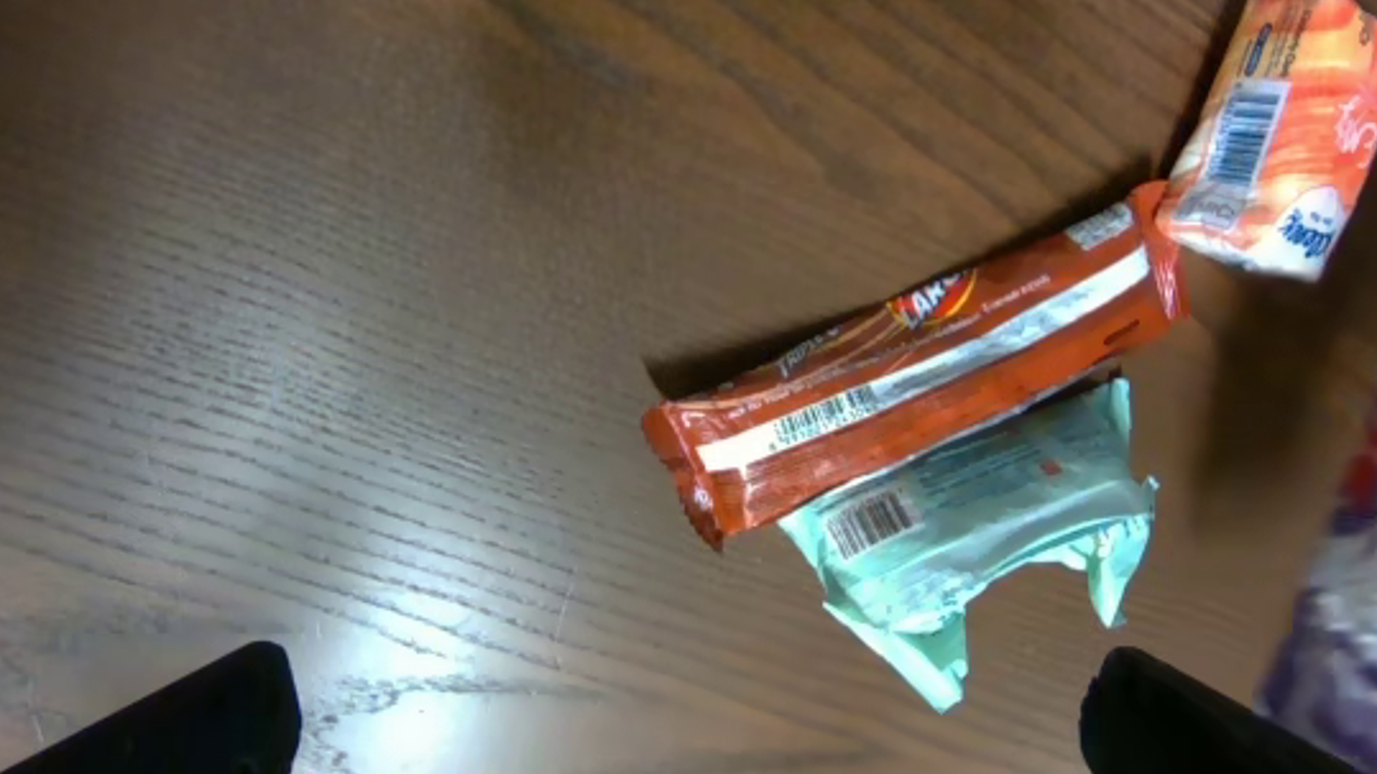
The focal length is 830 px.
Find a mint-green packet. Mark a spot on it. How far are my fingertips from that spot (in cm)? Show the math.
Where the fingertips would meet: pixel (677, 694), depth ≈ 9.5 cm
Mint-green packet: pixel (972, 514), depth ≈ 24.3 cm
Forward = object depth - fingertip depth = 24.3 - 9.5 = 14.8 cm
Right of the fingertips ≈ 8.5 cm
Down from the fingertips ≈ 0.0 cm
Total distance = √(forward² + right² + down²) = √(14.8² + 8.5² + 0.0²) = 17.1 cm
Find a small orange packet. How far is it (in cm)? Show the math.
Pixel: (1286, 129)
Opposite edges: (1211, 94), (1370, 164)
Size in pixels = √((1370 - 1211)² + (164 - 94)²) = 174 px
Real size ≈ 4.8 cm
Distance = focal length × real size / size in pixels = 830 × 4.8 / 174 = 22.9 cm
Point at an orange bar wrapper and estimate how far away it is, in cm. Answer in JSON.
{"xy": [923, 376], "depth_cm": 24.1}
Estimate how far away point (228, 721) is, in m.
0.086
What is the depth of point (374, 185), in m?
0.215
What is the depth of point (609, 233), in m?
0.232
